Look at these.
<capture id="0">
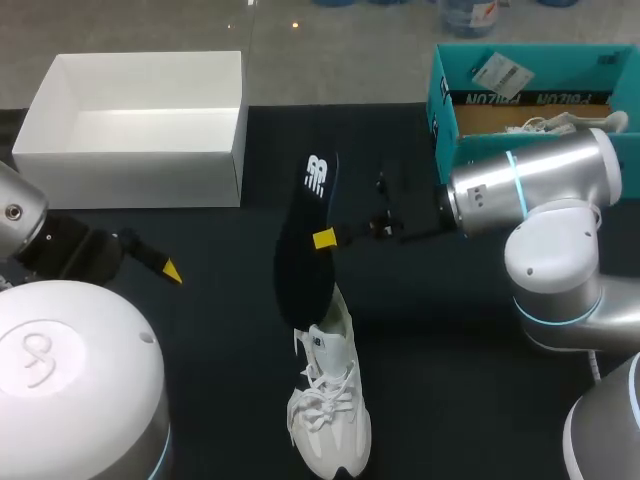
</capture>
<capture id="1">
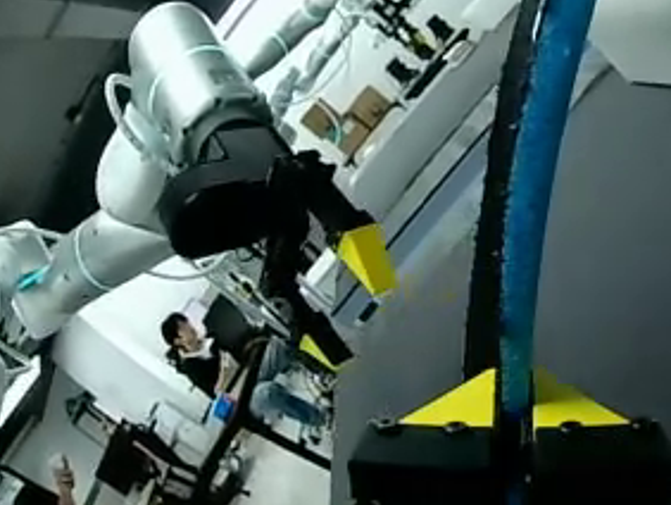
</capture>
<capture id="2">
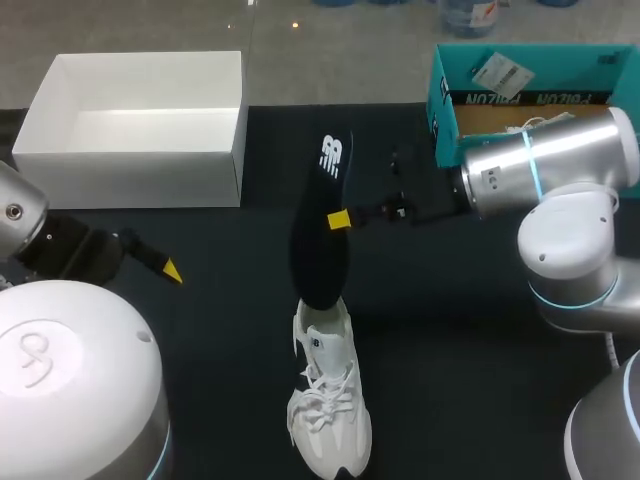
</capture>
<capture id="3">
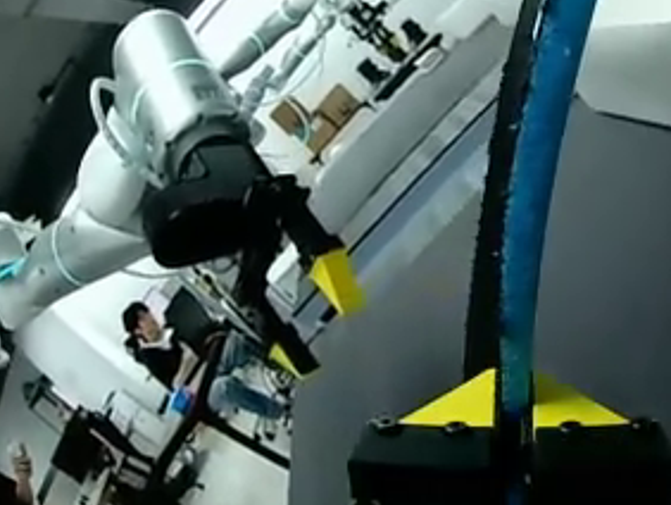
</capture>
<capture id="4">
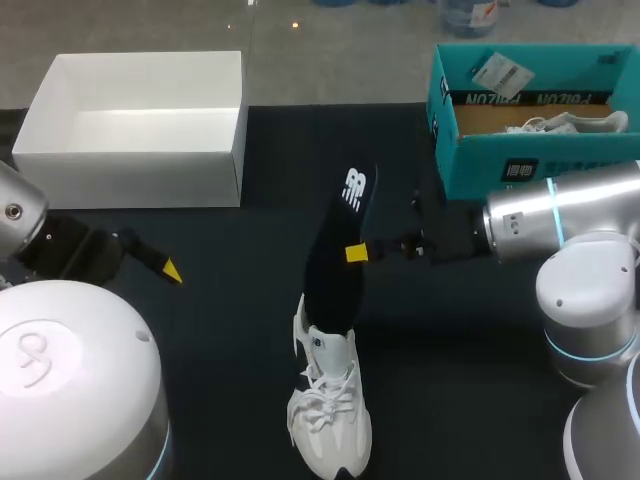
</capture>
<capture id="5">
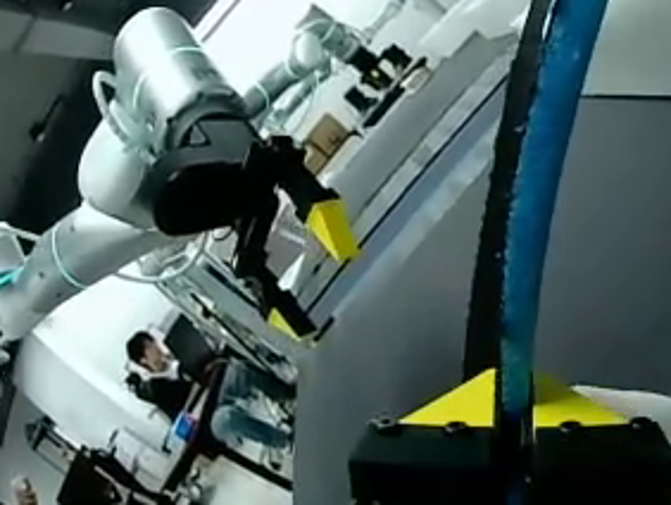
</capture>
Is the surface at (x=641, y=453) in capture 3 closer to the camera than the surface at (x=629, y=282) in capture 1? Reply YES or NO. YES
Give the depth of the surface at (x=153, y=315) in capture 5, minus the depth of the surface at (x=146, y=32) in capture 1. 465.1 centimetres
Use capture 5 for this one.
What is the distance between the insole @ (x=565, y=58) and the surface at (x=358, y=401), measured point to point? around 61.7 centimetres
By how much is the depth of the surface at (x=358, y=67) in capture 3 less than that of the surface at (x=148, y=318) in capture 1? 159.4 centimetres
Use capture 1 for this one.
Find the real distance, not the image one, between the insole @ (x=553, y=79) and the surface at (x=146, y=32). around 47.3 centimetres
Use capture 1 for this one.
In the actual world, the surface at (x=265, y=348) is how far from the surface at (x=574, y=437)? around 224.5 centimetres
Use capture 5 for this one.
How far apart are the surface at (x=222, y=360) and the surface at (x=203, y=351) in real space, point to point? around 16.8 centimetres
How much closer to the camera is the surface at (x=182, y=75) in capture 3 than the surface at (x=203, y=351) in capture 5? 192.7 centimetres
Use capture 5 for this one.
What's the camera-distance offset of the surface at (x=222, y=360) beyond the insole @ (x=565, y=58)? around 216.1 centimetres
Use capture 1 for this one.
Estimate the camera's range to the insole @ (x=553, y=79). around 7.2 centimetres
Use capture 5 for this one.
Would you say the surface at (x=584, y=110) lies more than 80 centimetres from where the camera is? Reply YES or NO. NO
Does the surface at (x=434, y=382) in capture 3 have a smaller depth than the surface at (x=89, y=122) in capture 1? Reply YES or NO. YES
